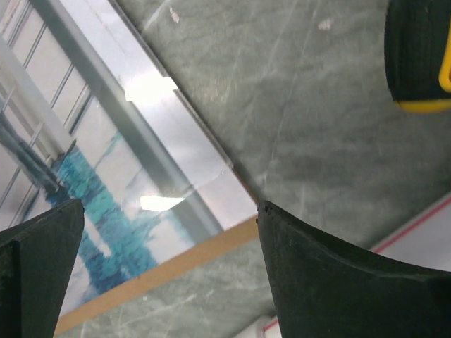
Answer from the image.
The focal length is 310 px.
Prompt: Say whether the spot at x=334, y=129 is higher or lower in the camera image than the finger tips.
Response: higher

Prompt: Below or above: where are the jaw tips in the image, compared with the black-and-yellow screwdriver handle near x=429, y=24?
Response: below

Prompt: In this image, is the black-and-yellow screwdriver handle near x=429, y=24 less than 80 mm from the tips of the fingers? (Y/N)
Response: N

